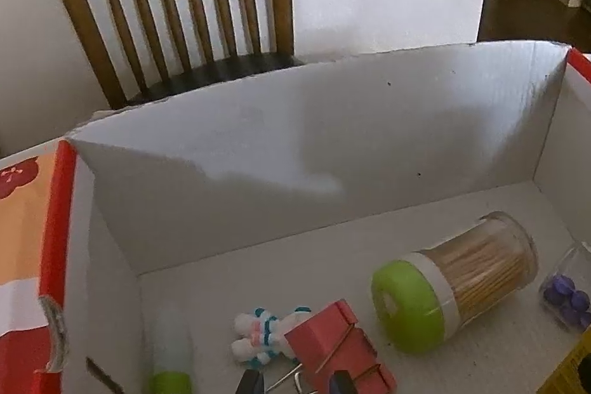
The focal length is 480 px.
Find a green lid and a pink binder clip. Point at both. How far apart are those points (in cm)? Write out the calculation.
Green lid: pixel (409, 308), depth ≈ 20.9 cm
Pink binder clip: pixel (340, 347), depth ≈ 21.0 cm
Difference in the image plane ≈ 3.5 cm
Depth difference = 21.0 - 20.9 = 0.1 cm
Straight-line distance = √(difference in the image plane² + depth difference²) = √(3.5² + 0.1²) = 3.5 cm
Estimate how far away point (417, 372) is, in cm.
23.0
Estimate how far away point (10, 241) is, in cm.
30.1
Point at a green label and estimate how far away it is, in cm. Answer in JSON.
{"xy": [171, 387], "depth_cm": 22.0}
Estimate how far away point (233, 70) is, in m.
0.964
